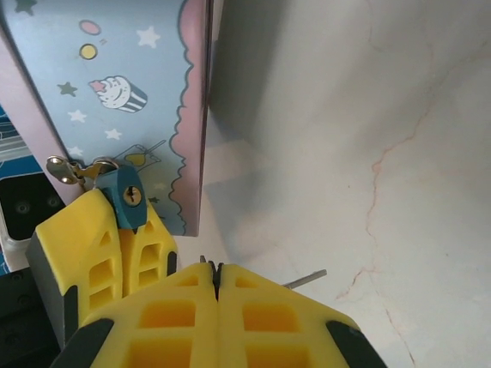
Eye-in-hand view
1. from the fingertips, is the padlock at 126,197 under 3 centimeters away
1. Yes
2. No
2. No
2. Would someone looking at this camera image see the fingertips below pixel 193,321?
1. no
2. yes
1. no
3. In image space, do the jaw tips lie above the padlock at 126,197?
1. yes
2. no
2. no
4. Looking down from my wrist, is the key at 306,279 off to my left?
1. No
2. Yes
1. No
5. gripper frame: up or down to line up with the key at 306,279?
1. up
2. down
2. down
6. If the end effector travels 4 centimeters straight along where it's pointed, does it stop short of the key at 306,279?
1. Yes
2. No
1. Yes
